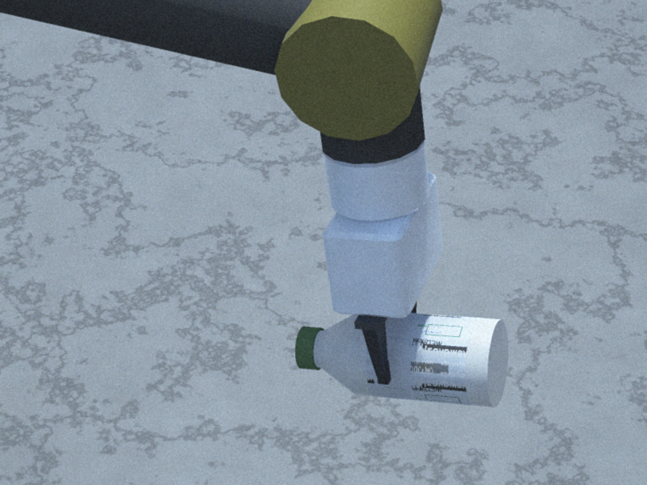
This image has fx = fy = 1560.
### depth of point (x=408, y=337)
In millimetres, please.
approximately 1051 millimetres

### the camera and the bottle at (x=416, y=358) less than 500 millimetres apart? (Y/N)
N

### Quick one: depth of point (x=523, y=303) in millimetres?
approximately 1409 millimetres

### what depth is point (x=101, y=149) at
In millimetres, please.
approximately 1567 millimetres

